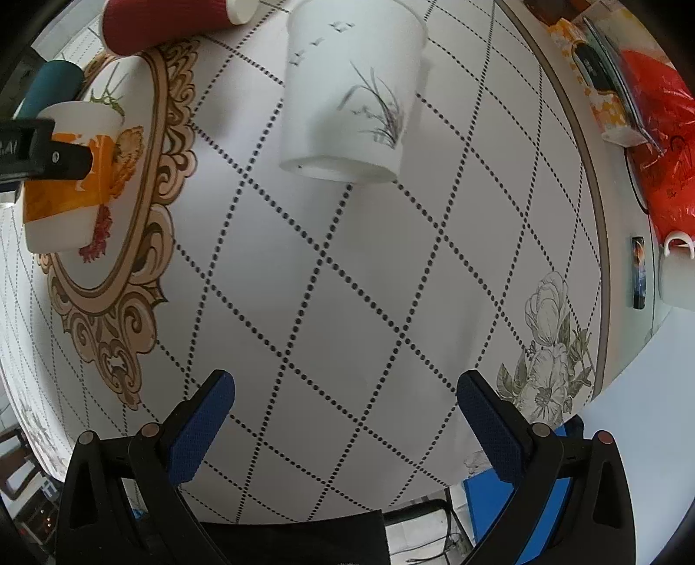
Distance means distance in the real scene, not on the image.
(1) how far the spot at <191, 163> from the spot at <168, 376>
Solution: 12.9 centimeters
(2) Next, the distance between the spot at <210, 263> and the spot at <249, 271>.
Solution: 2.3 centimeters
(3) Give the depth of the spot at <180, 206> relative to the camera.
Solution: 12.3 centimeters
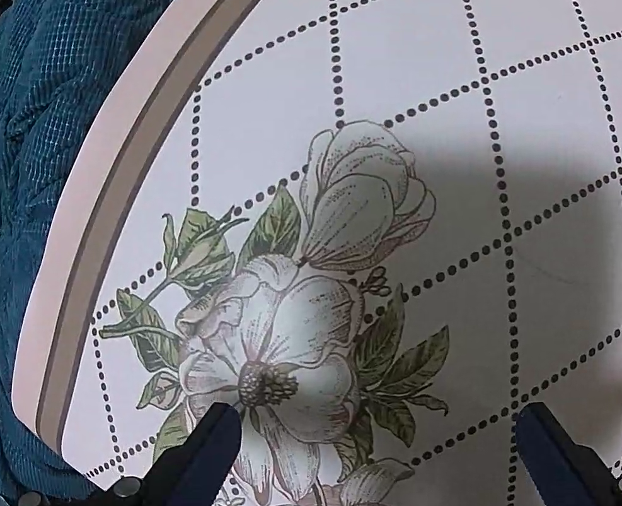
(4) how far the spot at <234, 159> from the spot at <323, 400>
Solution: 9.6 centimeters
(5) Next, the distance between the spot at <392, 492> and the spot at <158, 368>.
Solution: 10.6 centimeters
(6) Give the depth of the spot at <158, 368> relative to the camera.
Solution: 14.4 centimeters
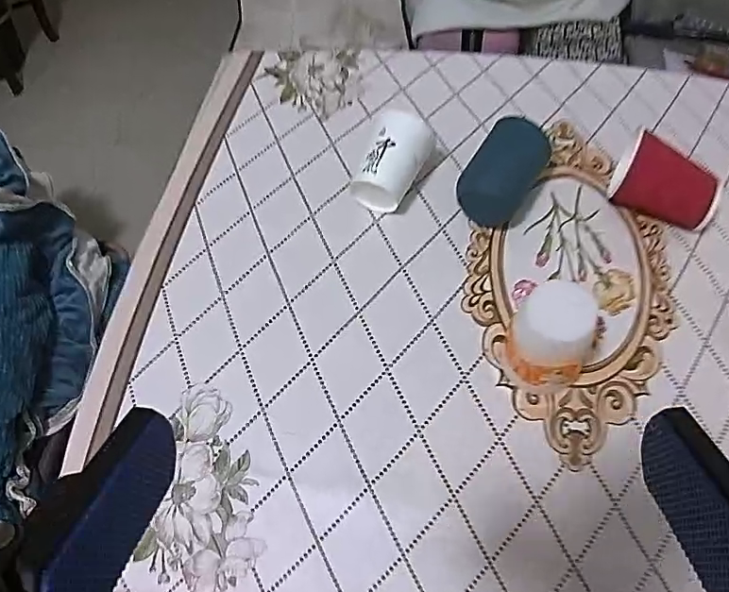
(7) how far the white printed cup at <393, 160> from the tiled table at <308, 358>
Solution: 21.3 centimeters
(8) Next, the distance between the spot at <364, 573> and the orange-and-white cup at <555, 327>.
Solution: 24.5 centimeters
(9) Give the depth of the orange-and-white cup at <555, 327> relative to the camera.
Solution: 42.2 centimeters
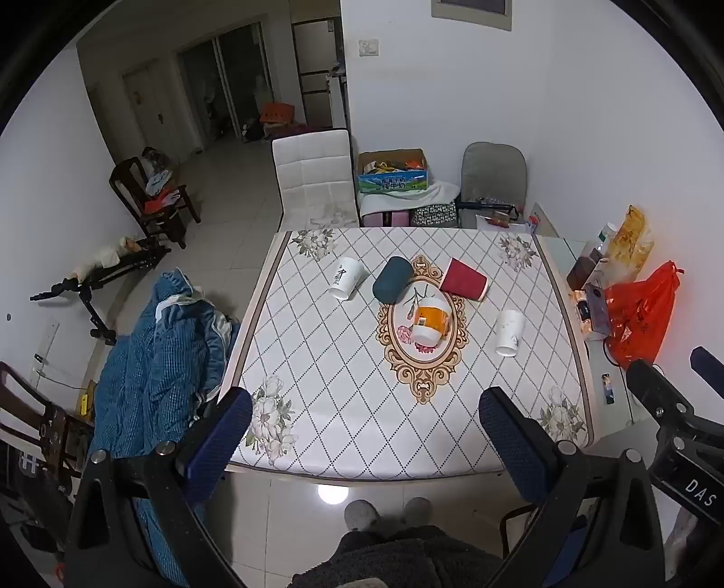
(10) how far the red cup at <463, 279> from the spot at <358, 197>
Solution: 100.4 centimeters
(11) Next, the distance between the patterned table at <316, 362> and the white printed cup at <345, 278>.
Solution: 21.1 centimeters
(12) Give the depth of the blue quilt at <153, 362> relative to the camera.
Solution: 86.2 centimeters
